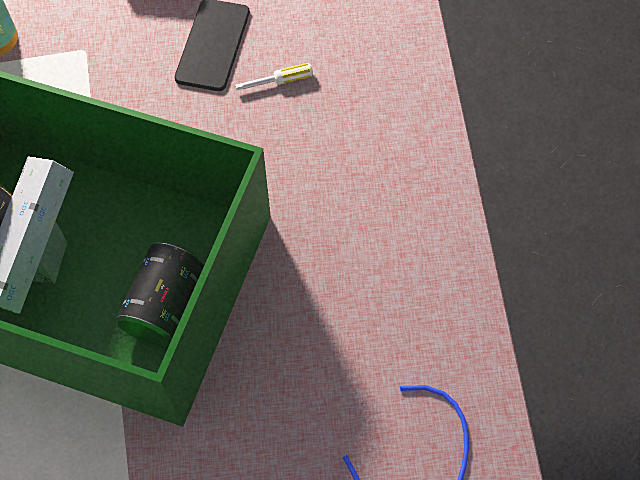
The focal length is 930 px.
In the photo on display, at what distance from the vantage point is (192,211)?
1237 mm

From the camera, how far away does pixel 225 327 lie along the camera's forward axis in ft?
3.827

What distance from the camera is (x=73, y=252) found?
1.211m

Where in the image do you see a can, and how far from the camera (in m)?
[160,293], 1.105 m

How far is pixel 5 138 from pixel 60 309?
27.4 centimetres

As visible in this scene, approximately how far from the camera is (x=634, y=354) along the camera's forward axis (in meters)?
2.092

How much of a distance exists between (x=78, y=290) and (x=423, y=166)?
0.486 meters

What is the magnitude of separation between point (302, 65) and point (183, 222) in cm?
28.8

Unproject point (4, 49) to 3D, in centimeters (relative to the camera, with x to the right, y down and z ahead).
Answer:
(-45.9, -27.7, 135.3)

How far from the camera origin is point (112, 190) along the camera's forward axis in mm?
1252

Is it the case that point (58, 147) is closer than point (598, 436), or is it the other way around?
point (58, 147)

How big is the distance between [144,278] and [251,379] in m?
0.179

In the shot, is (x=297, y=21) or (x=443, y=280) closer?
(x=443, y=280)

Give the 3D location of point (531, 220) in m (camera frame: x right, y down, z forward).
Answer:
(0.510, -0.047, 2.246)

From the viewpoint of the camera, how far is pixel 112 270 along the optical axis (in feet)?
3.933

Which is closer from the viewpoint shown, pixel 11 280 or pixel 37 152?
pixel 11 280

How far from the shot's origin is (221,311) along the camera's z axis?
1124mm

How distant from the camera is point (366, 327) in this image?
116.6 centimetres
